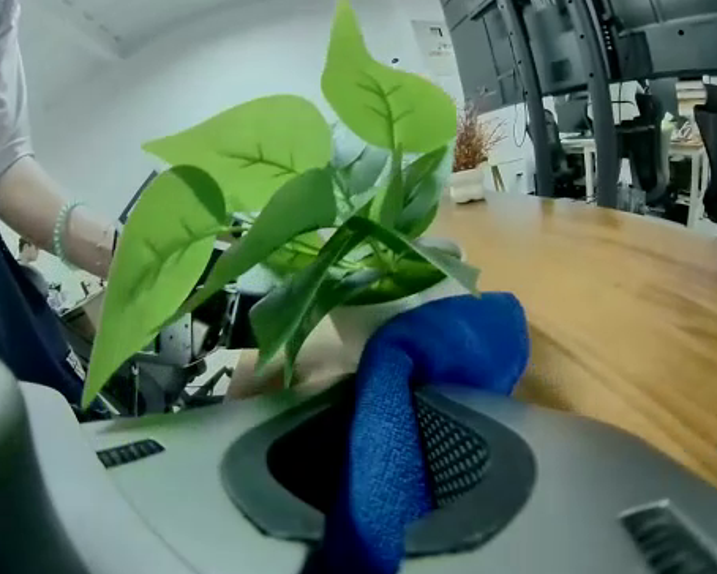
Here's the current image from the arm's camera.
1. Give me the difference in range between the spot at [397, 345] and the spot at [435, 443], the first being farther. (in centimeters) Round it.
3 cm
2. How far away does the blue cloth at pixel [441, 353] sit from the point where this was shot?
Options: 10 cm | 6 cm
10 cm
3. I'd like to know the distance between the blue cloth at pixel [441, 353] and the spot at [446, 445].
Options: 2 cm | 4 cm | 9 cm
4 cm
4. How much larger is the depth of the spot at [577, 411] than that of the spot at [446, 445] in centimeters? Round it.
3 cm
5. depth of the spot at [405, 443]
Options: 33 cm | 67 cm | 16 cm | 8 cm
8 cm
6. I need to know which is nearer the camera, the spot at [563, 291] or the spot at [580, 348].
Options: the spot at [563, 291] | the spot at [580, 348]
the spot at [580, 348]
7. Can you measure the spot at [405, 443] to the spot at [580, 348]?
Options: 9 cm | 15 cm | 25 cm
15 cm
